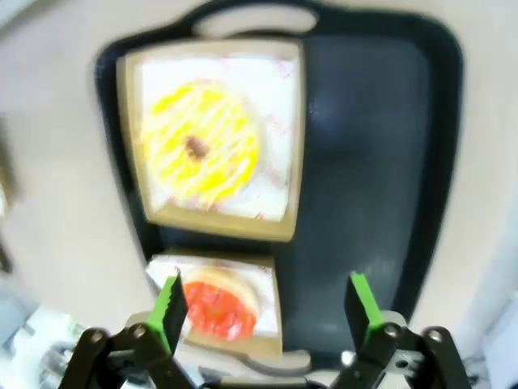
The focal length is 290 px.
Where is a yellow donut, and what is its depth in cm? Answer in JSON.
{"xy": [200, 138], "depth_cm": 20.9}
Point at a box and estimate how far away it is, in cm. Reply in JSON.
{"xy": [209, 220], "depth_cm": 24.4}
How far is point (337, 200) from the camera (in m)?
0.242
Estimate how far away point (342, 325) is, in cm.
31.2
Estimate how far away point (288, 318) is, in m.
0.326
